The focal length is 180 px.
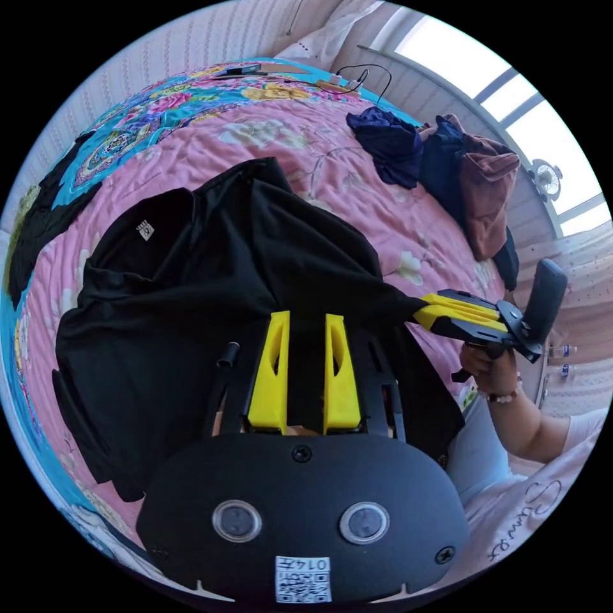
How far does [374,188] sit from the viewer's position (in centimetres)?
27.1

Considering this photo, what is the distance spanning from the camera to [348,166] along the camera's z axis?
0.258 m

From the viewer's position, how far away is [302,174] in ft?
0.766

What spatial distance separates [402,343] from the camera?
0.746 ft

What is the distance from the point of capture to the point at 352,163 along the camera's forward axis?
26.4 cm

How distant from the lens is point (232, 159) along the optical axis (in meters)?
0.210

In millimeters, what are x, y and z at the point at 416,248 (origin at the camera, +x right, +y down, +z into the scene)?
(187, -111, 266)

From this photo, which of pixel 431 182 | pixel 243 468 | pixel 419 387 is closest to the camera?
pixel 243 468

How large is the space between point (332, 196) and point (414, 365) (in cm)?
27.9

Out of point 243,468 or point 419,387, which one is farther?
point 419,387

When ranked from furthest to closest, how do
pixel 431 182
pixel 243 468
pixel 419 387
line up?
pixel 431 182 > pixel 419 387 > pixel 243 468

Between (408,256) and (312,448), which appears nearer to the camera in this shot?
(312,448)

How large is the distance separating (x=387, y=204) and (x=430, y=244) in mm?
110

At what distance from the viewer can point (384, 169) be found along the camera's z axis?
0.284 m

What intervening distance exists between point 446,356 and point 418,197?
1.095 ft

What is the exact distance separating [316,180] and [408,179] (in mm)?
228

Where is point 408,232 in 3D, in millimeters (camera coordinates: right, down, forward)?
(177, -140, 269)

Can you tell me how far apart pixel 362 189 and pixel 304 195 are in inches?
4.39

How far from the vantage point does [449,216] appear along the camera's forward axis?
0.331 m

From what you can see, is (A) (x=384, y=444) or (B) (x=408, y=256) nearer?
(A) (x=384, y=444)

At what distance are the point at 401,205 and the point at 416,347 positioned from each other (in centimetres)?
26.1

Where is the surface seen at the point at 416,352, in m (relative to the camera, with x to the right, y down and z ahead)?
(0.157, 0.058, 0.231)

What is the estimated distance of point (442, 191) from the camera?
30.6 centimetres
